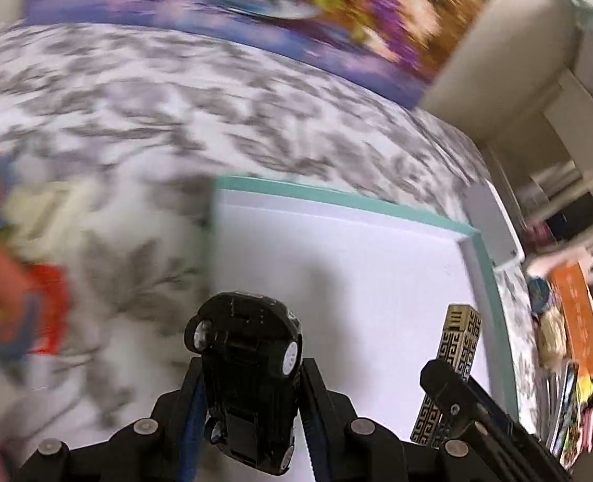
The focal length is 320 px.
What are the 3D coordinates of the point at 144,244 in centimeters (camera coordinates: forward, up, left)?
(18.9, 0.0, 9.7)

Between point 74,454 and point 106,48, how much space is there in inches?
14.99

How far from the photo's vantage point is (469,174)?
0.451 metres

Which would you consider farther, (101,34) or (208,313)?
(101,34)

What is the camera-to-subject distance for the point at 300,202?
241 mm

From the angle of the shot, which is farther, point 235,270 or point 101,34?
point 101,34

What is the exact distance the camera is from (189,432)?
0.068 meters

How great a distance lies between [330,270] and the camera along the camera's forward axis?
0.782 ft

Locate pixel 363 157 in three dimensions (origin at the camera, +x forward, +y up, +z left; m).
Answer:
(0.329, 0.089, -0.072)

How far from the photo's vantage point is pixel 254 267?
212mm

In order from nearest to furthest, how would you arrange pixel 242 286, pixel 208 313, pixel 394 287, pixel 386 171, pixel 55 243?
pixel 208 313
pixel 55 243
pixel 242 286
pixel 394 287
pixel 386 171

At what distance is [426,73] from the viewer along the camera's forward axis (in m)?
0.403

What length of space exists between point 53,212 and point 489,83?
2.183ft

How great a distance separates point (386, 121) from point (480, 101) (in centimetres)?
28.9

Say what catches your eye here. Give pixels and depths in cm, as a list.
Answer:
- bedspread (146, 99): 24.2 cm
- tray (488, 292): 30.4 cm

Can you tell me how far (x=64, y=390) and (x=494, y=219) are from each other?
1.505ft

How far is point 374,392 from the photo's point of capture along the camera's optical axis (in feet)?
0.681

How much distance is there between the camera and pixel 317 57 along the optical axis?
1.257 feet
